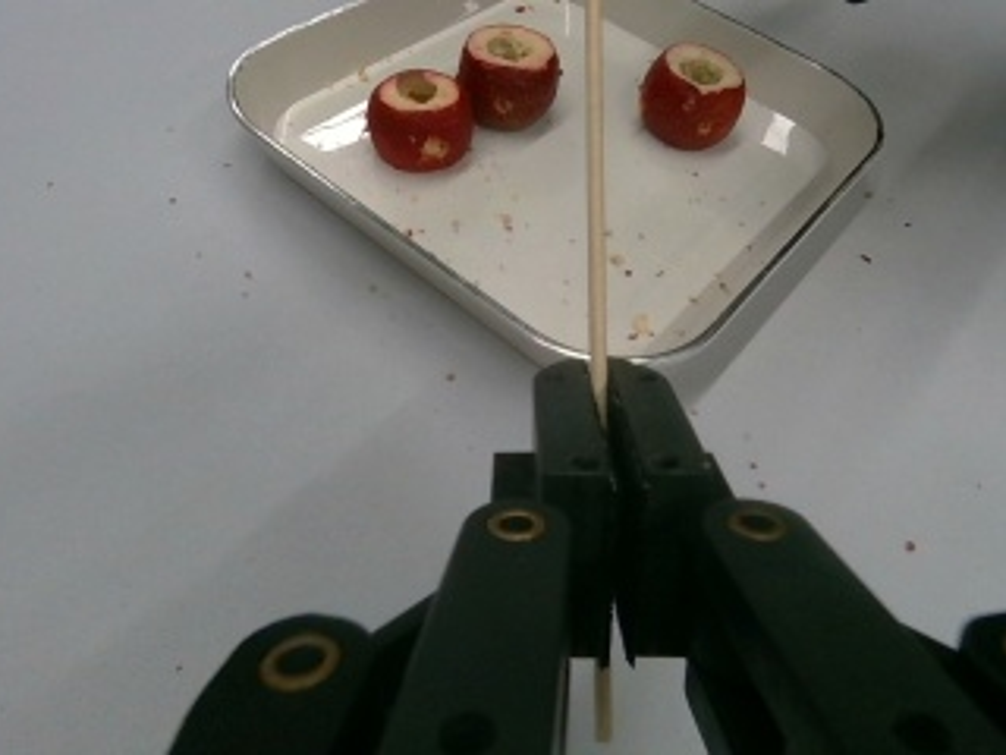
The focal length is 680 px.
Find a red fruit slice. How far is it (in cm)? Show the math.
Position in the image: (416, 117)
Endpoints: (421, 70), (421, 171)
Size in the image = 171 − 70 = 101 px
Actual size ≈ 2.8 cm
Distance = focal length × actual size ÷ size in the image = 680 × 2.8 ÷ 101 = 18.9 cm
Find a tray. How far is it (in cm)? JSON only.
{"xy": [715, 212], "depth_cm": 19.6}
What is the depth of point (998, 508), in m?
0.153
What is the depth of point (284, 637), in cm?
5.9
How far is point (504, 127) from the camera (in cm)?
20.1
